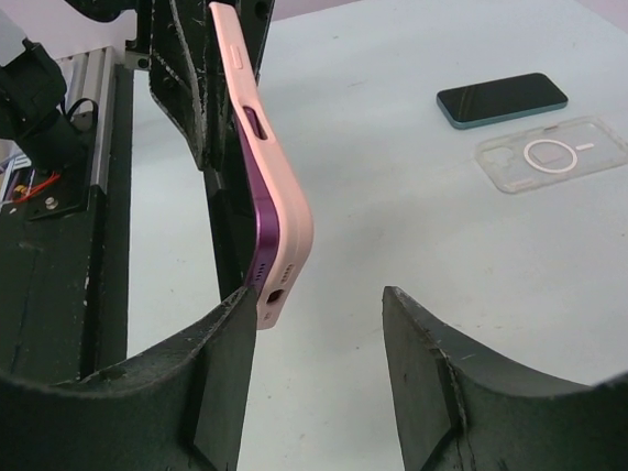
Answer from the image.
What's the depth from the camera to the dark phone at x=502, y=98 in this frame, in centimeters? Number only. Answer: 52.7
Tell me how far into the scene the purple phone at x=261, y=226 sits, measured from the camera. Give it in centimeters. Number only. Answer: 13.8
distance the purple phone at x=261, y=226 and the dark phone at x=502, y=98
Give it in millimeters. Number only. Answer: 491
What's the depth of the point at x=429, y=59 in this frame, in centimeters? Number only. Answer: 61.2
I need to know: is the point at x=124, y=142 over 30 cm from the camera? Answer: Yes
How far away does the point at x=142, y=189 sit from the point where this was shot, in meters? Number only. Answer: 0.519
